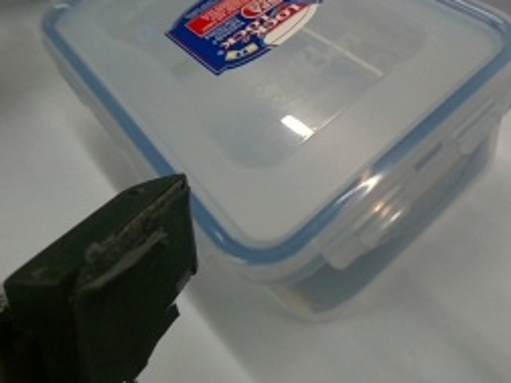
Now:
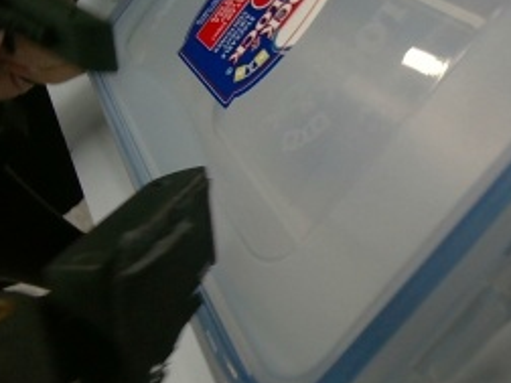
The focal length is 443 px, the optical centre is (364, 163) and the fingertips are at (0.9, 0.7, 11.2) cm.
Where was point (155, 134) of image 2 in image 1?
[130, 91]
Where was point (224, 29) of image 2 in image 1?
[214, 25]
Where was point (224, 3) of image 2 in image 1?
[214, 8]
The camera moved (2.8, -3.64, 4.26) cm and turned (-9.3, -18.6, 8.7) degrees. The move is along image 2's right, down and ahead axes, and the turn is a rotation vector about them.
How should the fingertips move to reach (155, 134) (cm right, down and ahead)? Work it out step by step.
Same point in image 1: (130, 91)
Lens distortion: small
Without the rotation = (130, 91) rotated by (9.3, 18.6, -8.7) degrees = (275, 50)
Shift in x = 275 - 155 = 120 px
Pixels from centre = 275 - 364 = -89 px
Depth = (focal length * move right - pixels from centre * move ahead) / shift = (443 * 2.8 - (-89) * 4.26) / 120 = (1240.4 - (-379.14)) / 120 = 1619.54 / 120 = 13.5 cm
Right of the camera = (x - centre x) * depth / focal length = (155 - 364) * 13.5 / 443 = -6.4 cm
Down from the camera = (y - centre y) * depth / focal length = (134 - 163) * 13.5 / 443 = -0.9 cm
Offset = (right, down, depth) - fingertips = (-6.4, -0.9, 13.5) - (0.9, 0.7, 11.2) = (-7.3, -1.6, 2.3) cm
Between the fingers? no
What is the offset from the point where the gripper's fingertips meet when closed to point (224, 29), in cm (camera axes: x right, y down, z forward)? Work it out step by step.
Same point in image 1: (214, 25)
Lens distortion: small
Without the rotation = (214, 25) rotated by (9.3, 18.6, -8.7) degrees = (334, -33)
Shift in x = 334 - 224 = 110 px
Pixels from centre = 334 - 364 = -30 px
Depth = (focal length * move right - pixels from centre * move ahead) / shift = (443 * 2.8 - (-30) * 4.26) / 110 = (1240.4 - (-127.8)) / 110 = 1368.2 / 110 = 12.4 cm
Right of the camera = (x - centre x) * depth / focal length = (224 - 364) * 12.4 / 443 = -3.9 cm
Down from the camera = (y - centre y) * depth / focal length = (29 - 163) * 12.4 / 443 = -3.8 cm
Offset = (right, down, depth) - fingertips = (-3.9, -3.8, 12.4) - (0.9, 0.7, 11.2) = (-4.8, -4.5, 1.2) cm
Between the fingers? no
